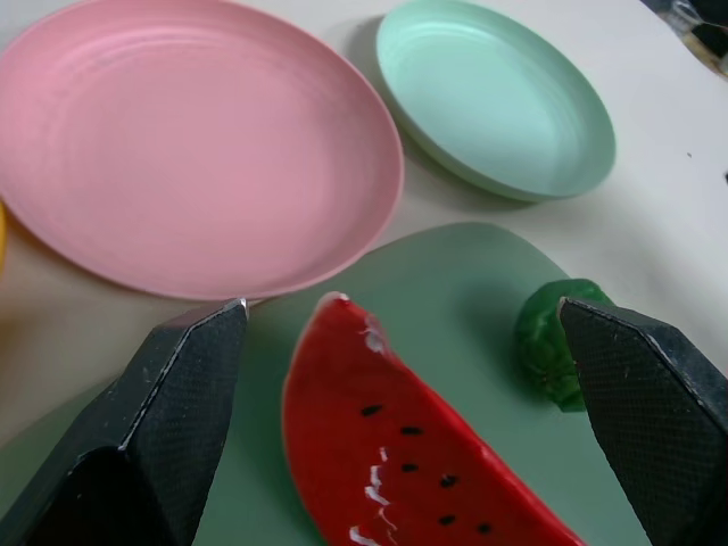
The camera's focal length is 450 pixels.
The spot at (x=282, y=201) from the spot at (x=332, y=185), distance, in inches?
1.2
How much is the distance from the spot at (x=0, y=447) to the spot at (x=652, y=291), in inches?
14.2
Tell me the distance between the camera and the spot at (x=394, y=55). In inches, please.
13.1
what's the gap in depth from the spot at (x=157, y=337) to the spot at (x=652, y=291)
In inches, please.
9.1
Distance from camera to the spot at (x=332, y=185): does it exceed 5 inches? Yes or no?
Yes.
